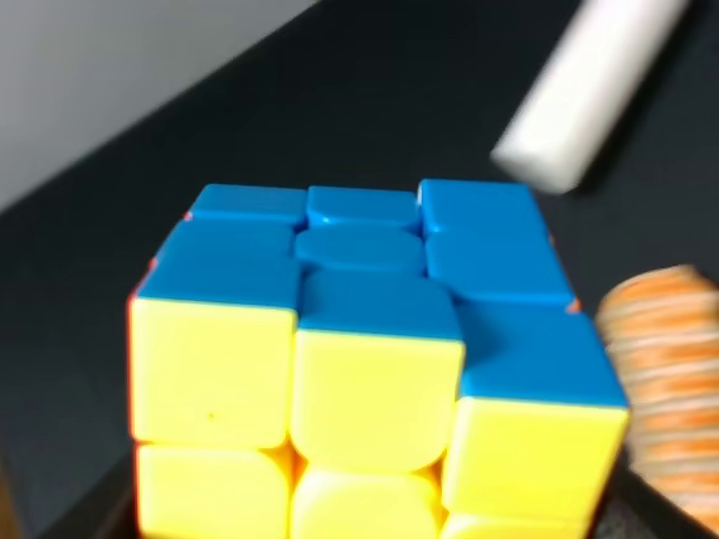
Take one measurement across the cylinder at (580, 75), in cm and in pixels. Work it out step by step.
Real size ≈ 5.6 cm
Opposite edges: (550, 57), (627, 104)
Apparent size = √((627 − 550)² + (104 − 57)²) = 90 px
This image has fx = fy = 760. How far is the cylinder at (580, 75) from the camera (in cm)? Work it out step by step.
Depth = focal length × real size / apparent size = 760 × 5.6 / 90 = 47.3 cm
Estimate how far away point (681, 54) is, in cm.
47.5
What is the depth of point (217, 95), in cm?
58.9
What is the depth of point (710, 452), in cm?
39.5
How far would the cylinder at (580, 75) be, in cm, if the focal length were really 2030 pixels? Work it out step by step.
Depth = focal length × real size / apparent size = 2030 × 5.6 / 90 = 126.3 cm
